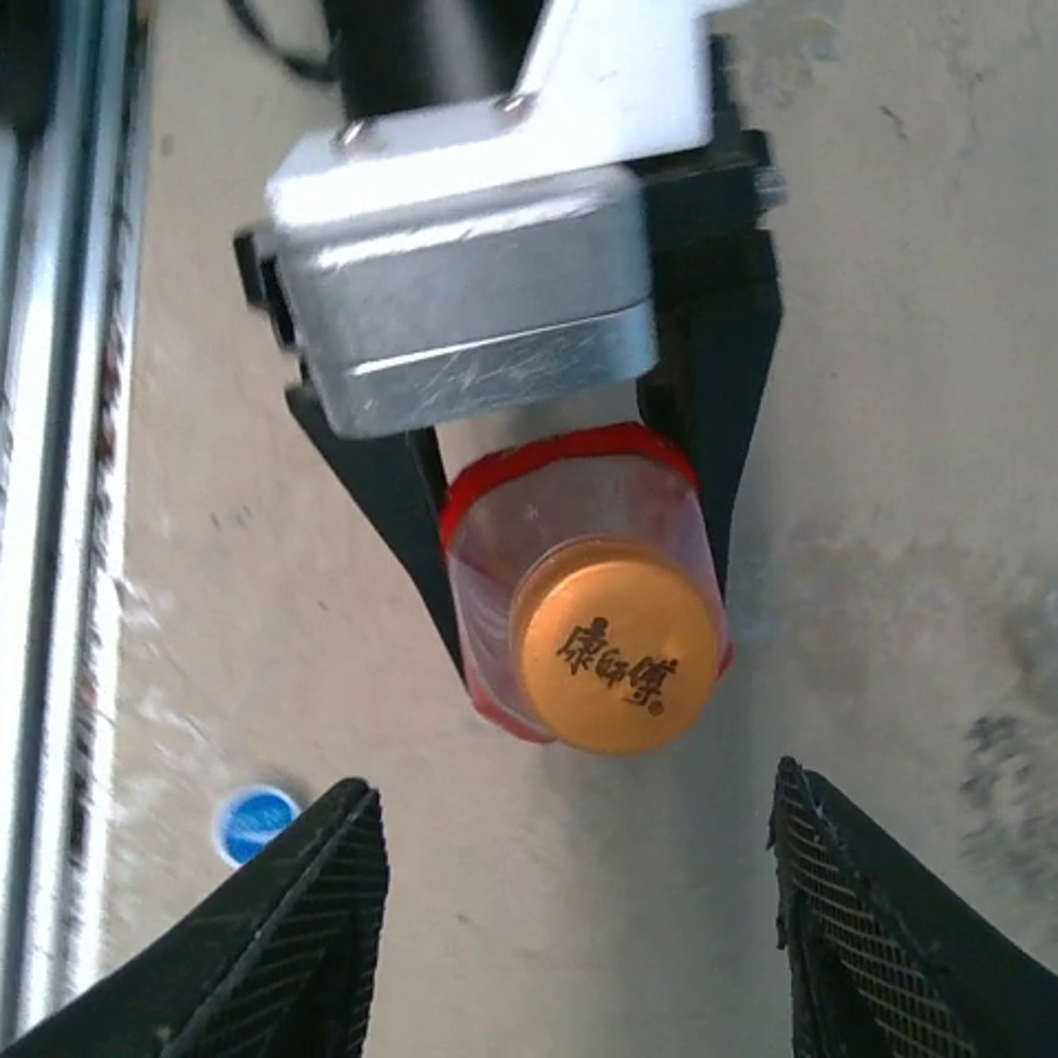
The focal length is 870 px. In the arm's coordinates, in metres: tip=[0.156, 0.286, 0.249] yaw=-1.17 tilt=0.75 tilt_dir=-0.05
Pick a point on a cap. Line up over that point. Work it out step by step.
Cap: pixel (616, 638)
Where the gripper would land: (336, 724)
Error right in the picture ≈ 0.012 m
Error up in the picture ≈ 0.021 m
Picture right, in the arm's axes = (cos(yaw), sin(yaw)) = (cos(-1.17), sin(-1.17)) = (0.390, -0.921)
Picture up, in the arm's axes = (-sin(yaw), cos(yaw)) = (0.921, 0.390)
Move = error right · picture right + error up · picture up = 0.012 · (0.390, -0.921) + 0.021 · (0.921, 0.390) = (0.024, -0.003) m
New position = tip + move = (0.156, 0.286) + (0.024, -0.003) = (0.180, 0.283) m
Length of the move = √(0.024² + (-0.003)²) = 0.024 m
Lined up before the move (within 0.02 m)? 0.024 ≥ 0.02, so no
